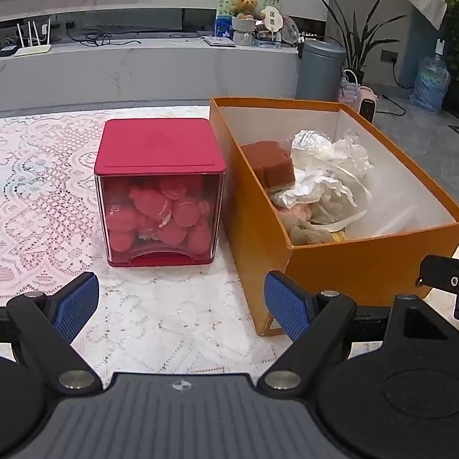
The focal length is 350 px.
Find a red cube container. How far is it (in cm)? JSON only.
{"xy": [159, 169], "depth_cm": 29.5}
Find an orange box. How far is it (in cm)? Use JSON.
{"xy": [413, 220], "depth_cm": 32.4}
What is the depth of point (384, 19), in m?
1.91
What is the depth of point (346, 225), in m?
0.36
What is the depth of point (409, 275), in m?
0.27
